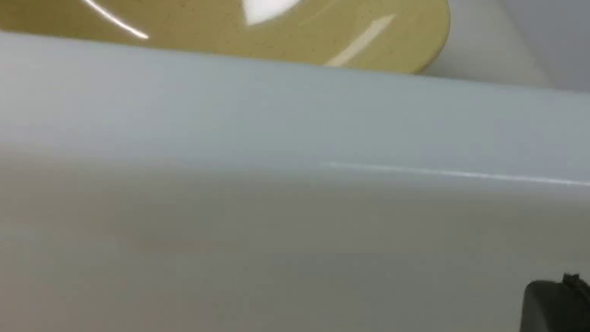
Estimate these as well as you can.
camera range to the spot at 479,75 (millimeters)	447
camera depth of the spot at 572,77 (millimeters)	432
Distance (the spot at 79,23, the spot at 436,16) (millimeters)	171
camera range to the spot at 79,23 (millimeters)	340
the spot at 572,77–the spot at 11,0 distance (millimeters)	325
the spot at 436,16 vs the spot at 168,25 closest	spot at 436,16
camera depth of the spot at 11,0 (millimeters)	314
